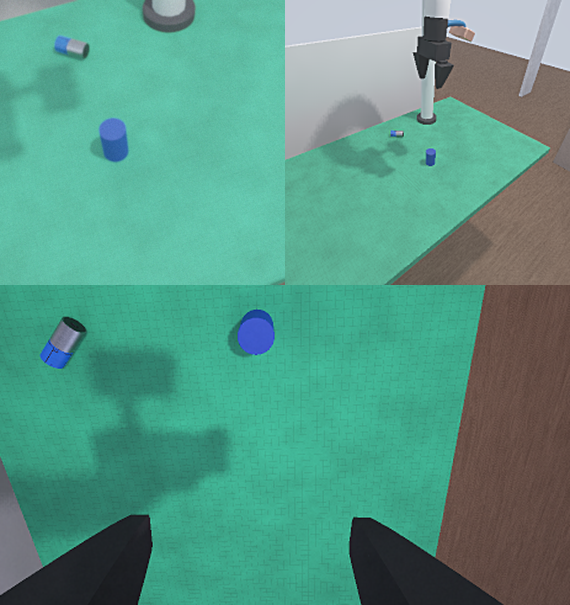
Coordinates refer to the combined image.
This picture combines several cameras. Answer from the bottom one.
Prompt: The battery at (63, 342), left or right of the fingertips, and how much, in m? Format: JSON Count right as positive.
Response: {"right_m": -0.194}

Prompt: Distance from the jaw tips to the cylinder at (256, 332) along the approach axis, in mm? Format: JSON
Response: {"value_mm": 247}

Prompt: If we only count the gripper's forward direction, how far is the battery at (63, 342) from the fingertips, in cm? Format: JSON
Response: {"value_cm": 28.1}

